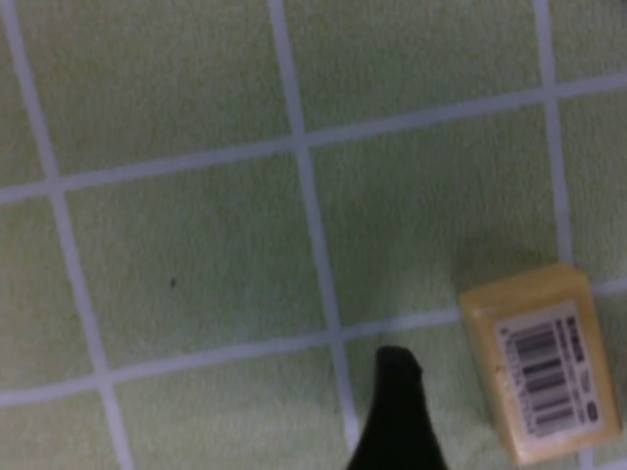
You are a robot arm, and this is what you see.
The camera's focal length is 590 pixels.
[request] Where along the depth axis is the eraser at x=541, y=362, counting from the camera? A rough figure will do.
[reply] 13 cm, roughly.
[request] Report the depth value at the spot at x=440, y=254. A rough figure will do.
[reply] The depth is 14 cm.
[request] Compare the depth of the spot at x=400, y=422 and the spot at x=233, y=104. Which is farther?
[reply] It's the spot at x=233, y=104.
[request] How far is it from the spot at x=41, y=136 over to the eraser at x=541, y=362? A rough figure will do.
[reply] About 13 cm, straight-line.
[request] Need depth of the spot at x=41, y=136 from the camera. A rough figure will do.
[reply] The spot at x=41, y=136 sits about 14 cm away.
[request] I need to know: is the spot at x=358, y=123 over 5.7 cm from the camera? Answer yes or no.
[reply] yes
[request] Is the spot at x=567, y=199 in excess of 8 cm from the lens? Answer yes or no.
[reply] yes
